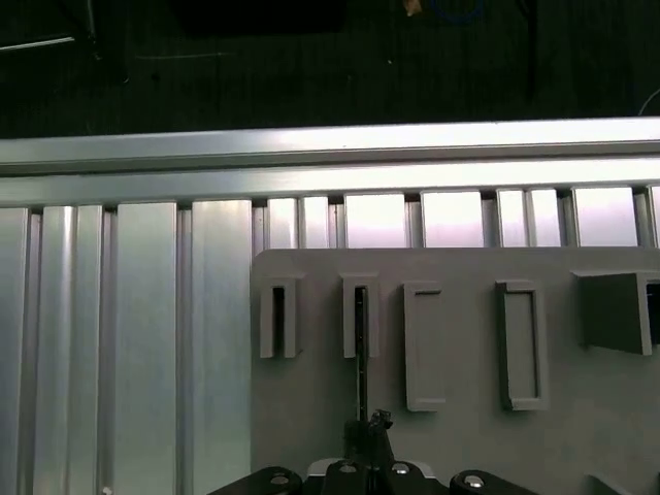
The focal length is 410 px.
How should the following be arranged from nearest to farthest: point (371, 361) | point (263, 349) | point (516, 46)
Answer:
point (263, 349)
point (371, 361)
point (516, 46)

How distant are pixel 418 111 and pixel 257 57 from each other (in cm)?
43.6

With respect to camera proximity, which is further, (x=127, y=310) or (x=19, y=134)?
(x=19, y=134)

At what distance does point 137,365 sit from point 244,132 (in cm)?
13.0

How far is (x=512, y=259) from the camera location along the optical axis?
0.201 metres

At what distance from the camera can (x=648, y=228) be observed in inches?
8.26

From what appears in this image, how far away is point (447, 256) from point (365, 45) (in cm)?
100.2

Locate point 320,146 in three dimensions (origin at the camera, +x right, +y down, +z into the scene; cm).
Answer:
(-0.4, -5.5, 21.0)

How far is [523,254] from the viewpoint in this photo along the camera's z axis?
20.1 centimetres

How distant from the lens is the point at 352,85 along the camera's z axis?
1.038 m

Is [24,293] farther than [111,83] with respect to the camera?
No

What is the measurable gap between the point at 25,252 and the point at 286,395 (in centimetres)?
15.3

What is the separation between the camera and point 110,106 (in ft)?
3.439

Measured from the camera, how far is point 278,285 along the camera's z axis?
17.9 cm

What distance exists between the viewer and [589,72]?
3.449 ft

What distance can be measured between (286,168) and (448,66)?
39.13 inches

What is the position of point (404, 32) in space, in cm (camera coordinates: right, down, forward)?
(19.7, -57.2, 105.1)

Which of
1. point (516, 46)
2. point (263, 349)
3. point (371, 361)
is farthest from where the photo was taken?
point (516, 46)

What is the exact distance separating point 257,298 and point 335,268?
0.136 ft

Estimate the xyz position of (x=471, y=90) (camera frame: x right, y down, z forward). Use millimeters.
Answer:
(366, -417, 1039)

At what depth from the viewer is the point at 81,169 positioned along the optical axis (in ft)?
0.699

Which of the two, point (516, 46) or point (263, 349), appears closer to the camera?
point (263, 349)

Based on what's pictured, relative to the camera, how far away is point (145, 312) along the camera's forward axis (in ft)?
0.674
